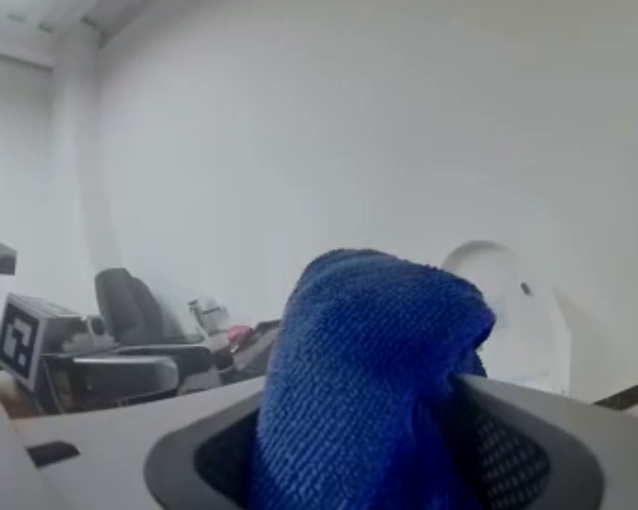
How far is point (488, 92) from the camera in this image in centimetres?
84.7

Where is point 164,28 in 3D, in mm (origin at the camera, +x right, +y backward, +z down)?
(-931, -1242, -1222)

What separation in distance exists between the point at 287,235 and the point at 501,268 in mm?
795

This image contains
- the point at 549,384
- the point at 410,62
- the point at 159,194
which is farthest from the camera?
the point at 159,194

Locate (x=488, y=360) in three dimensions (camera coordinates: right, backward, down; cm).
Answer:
(52.8, -77.9, 35.3)

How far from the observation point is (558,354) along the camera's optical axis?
685 mm

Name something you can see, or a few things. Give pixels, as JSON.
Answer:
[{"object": "folded fabric", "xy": [361, 438]}]

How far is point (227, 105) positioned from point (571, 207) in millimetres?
1531

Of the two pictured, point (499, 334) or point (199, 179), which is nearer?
point (499, 334)

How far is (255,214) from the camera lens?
3.843 feet

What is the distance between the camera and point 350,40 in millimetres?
962

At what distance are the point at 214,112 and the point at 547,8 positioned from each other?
1611mm

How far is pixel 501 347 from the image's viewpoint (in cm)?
76.5

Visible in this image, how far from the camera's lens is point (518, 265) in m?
0.73

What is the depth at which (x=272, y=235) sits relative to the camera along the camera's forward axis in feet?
3.79

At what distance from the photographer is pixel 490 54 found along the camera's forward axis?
0.82 metres

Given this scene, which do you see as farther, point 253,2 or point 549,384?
point 253,2

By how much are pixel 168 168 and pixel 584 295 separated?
6.488 ft
